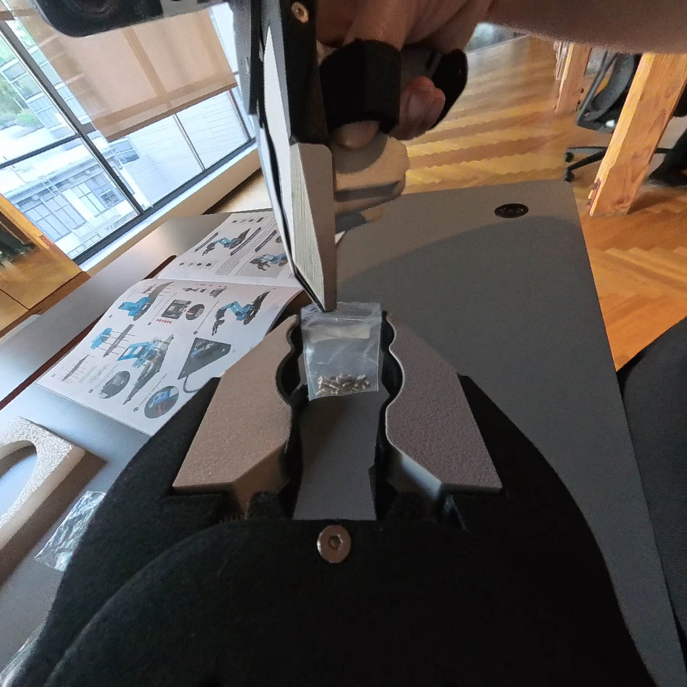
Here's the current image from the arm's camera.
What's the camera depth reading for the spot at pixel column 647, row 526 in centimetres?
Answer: 14 cm
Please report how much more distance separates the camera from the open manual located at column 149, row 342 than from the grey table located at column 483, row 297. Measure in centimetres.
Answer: 8 cm
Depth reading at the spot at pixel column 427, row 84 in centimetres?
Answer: 14 cm
